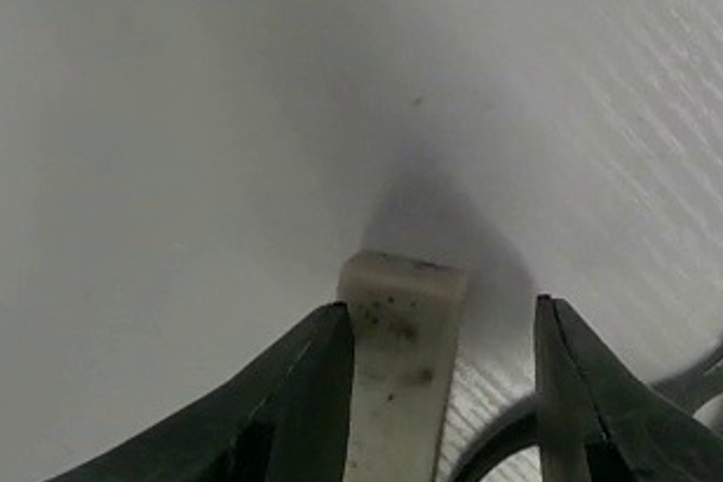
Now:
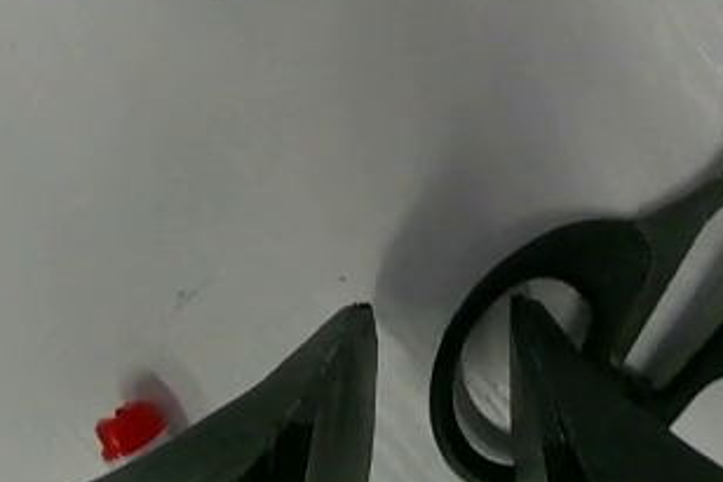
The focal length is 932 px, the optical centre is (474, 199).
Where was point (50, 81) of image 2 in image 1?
[117, 319]
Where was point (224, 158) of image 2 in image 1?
hidden
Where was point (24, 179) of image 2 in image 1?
[96, 409]
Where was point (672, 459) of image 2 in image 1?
on the gripper
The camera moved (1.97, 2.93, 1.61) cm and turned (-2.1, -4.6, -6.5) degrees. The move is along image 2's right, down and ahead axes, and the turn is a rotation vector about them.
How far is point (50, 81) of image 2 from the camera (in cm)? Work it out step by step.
In image 1: (117, 319)
Lens distortion: small
Corrected for the turn = (117, 319) rotated by (2.1, 4.6, 6.5) degrees = (192, 246)
Parallax in y = 246 - 81 = 165 px
Pixels from centre = 246 - 199 = 47 px
Depth = (focal length · move down - pixels from centre · move ahead) / parallax = (932 · 2.93 - 47 · 1.61) / 165 = (2730.76 - 75.67) / 165 = 2655.09 / 165 = 16.1 cm
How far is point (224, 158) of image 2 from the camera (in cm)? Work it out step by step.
In image 1: hidden, so can't triangulate
Depth ≈ 15.5 cm
